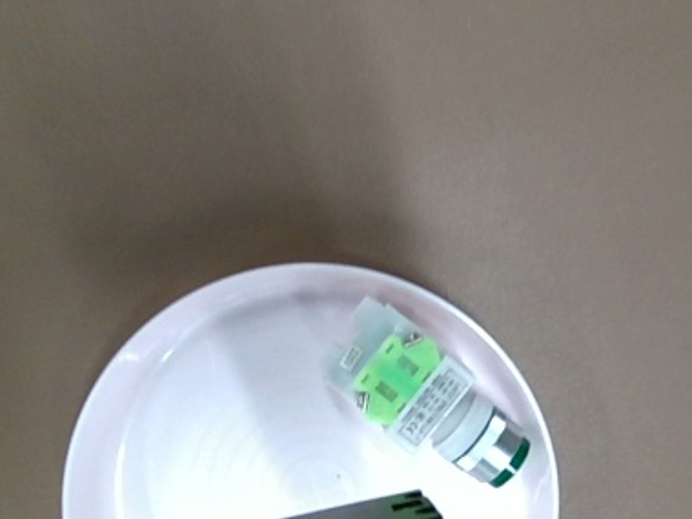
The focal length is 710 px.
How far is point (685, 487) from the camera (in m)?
0.290
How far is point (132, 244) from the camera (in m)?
0.269
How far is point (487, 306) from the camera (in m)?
0.279
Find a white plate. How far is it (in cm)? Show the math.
Position in the image: (212, 432)
Edges: (66, 471), (542, 414)
Size in the image = √((542 - 66)² + (471 - 414)²) = 479 px
Actual size ≈ 17.8 cm
Distance = focal length · actual size / size in the image = 710 · 17.8 / 479 = 26.4 cm
